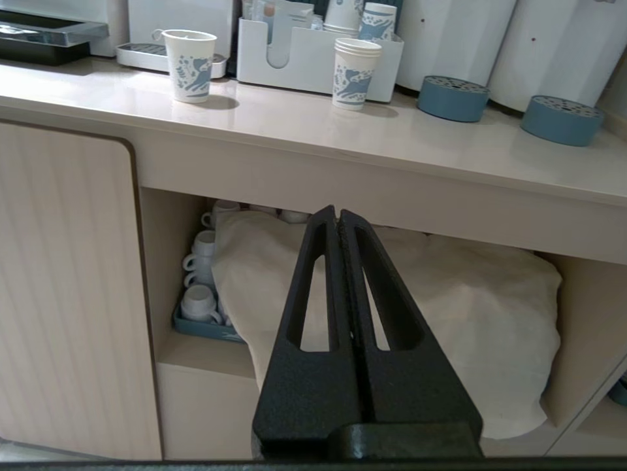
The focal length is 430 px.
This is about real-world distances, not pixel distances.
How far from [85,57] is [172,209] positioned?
0.316 meters

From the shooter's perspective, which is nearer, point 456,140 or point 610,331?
point 456,140

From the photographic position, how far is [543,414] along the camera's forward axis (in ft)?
2.796

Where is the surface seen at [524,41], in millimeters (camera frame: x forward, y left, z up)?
(792, -386, 355)

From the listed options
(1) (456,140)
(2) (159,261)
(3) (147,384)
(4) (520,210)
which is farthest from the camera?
(3) (147,384)

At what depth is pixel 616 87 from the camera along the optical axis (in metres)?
0.903

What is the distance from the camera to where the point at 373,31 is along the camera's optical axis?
0.731 meters

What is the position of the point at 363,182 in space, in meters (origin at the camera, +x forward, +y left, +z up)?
(0.587, -0.067, 0.073)

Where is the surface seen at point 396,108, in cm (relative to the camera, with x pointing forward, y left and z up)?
(77.3, -14.8, 22.9)

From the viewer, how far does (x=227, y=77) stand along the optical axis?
2.588ft

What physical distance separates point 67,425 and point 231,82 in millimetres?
851

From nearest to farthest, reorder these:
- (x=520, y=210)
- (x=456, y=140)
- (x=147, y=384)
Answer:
(x=520, y=210) < (x=456, y=140) < (x=147, y=384)

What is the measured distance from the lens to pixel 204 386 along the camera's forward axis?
862 millimetres

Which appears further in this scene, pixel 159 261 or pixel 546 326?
pixel 546 326

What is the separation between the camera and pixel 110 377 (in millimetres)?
844

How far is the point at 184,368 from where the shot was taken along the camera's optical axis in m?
0.839

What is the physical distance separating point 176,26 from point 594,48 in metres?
0.744

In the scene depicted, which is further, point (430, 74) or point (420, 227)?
point (430, 74)

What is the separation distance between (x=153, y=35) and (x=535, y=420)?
104.9 centimetres

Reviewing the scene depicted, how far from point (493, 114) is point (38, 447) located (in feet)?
4.266

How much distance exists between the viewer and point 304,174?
0.587 m

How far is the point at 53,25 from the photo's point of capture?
70.8 cm

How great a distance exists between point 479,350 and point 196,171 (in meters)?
0.625
